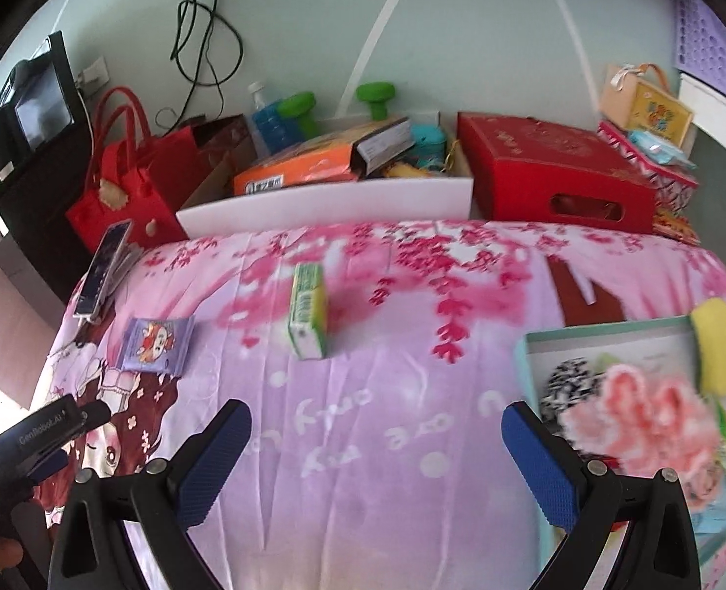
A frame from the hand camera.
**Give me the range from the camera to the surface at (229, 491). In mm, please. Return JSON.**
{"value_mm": 166}

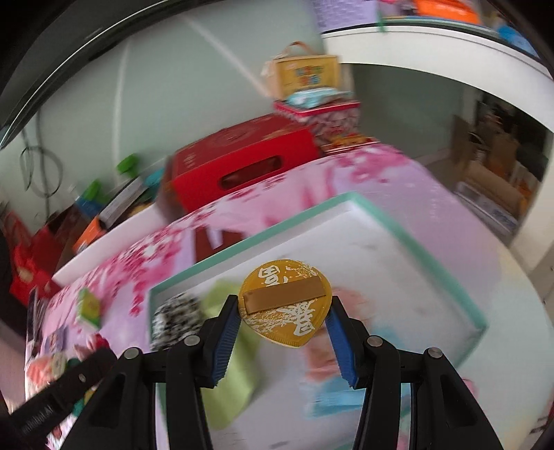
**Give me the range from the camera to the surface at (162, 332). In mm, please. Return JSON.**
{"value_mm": 164}

